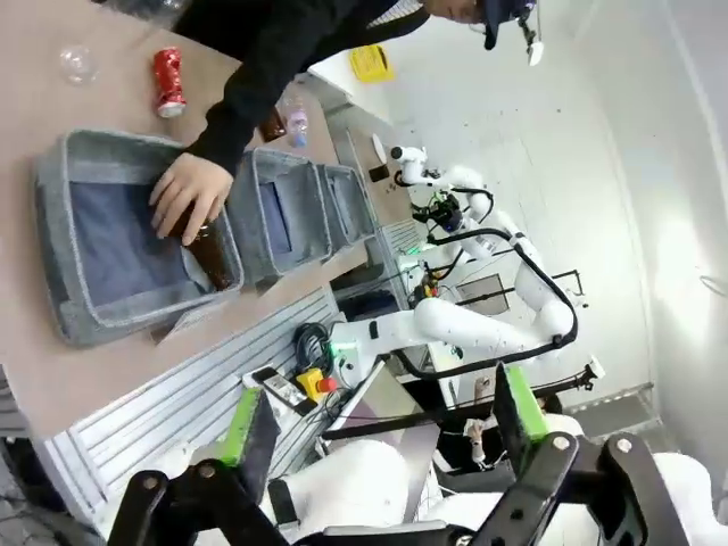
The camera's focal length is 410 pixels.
Estimate the camera's range to the point at (x=645, y=379).
Close to 3.434 m.

What distance separates the point at (x=323, y=221) from the camera?
0.906 m.

Estimate the camera's range to the point at (x=126, y=331).
The point at (x=126, y=331) sits about 0.416 m away.

Estimate, in the real 3D scene, the distance from the point at (x=651, y=314) to the point at (x=565, y=311).
They're about 3.101 m apart.

